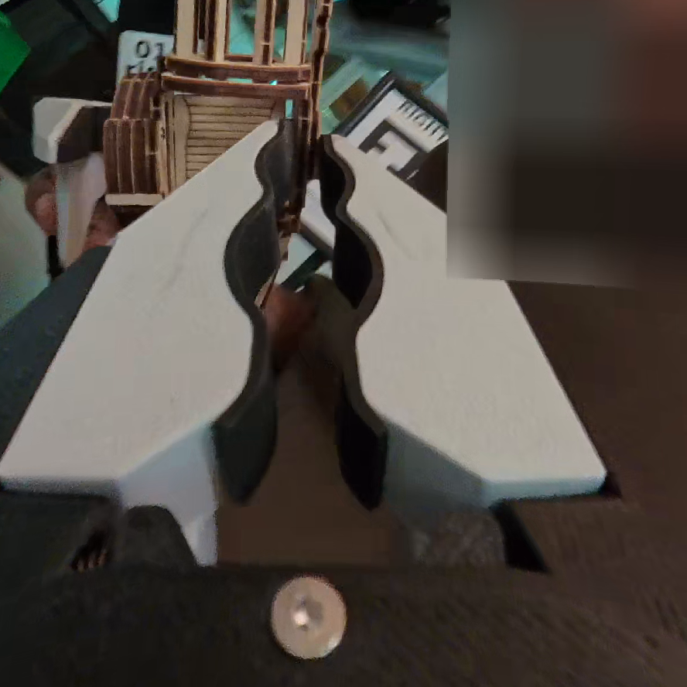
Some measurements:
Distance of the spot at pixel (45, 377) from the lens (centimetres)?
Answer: 7.7 centimetres
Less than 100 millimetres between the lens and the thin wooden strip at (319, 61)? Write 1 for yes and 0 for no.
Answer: 0
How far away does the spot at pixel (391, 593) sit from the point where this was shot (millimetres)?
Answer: 58 millimetres
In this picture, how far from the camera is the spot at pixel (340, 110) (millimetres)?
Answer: 4504 millimetres
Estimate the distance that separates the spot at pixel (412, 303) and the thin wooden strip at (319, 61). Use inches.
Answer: 3.2 inches
